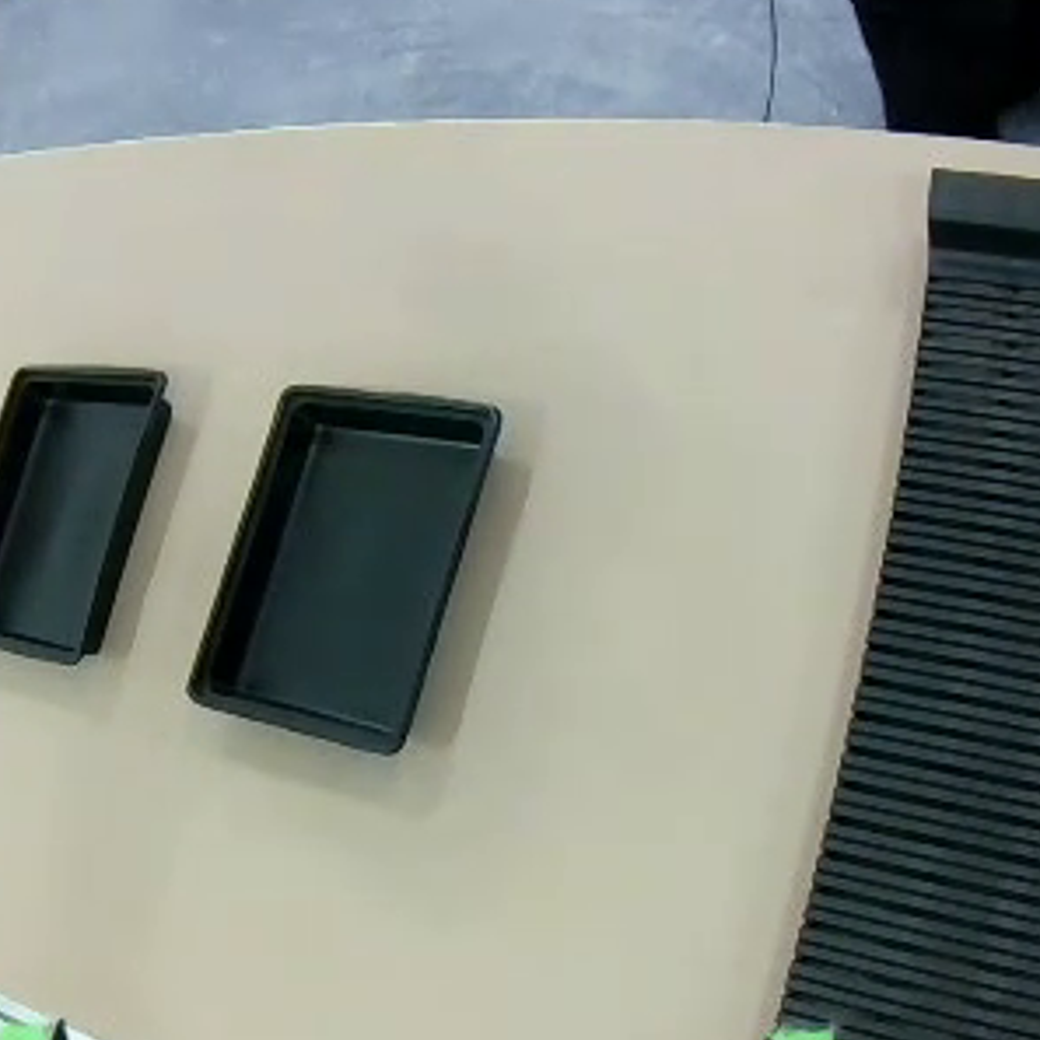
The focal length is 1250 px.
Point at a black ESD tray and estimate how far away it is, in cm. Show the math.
Location: (64, 481)
Opposite edges: (13, 650), (98, 368)
Size in pixels = √((98 − 13)² + (650 − 368)²) = 295 px
Actual size ≈ 19.2 cm
Depth = focal length × actual size ÷ size in pixels = 1250 × 19.2 ÷ 295 = 81.4 cm
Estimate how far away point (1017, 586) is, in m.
0.511
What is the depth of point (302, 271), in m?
0.752
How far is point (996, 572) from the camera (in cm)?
51.6
